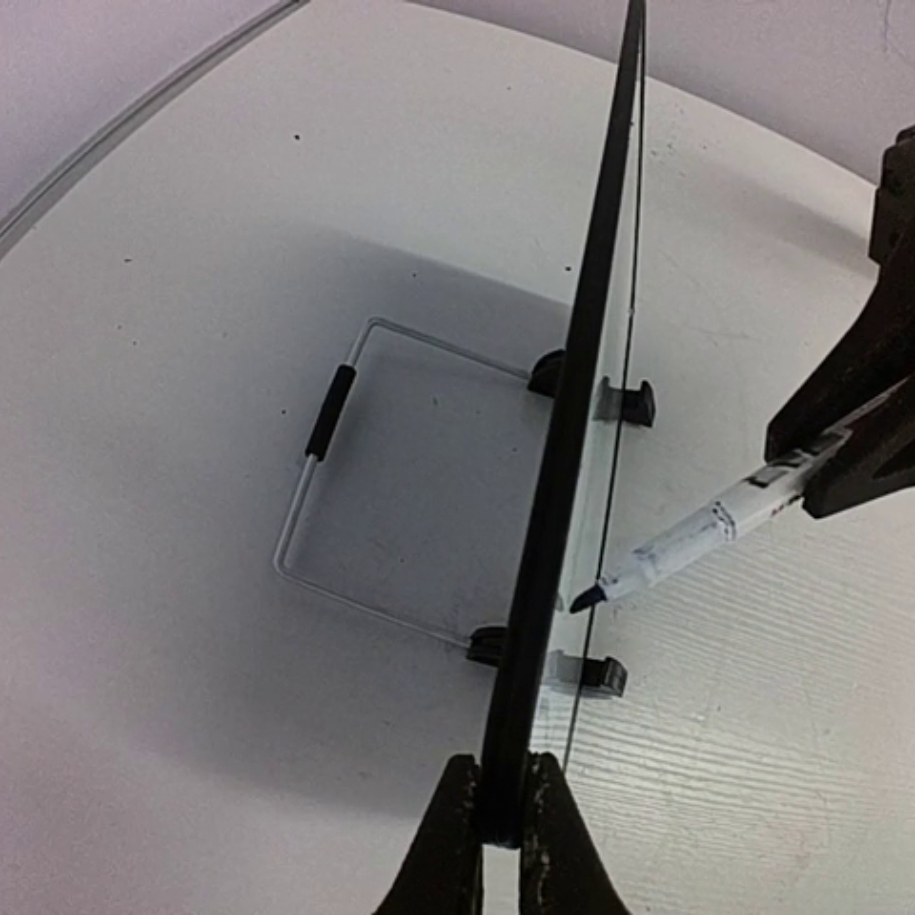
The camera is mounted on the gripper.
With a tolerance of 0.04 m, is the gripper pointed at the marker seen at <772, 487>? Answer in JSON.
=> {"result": false}
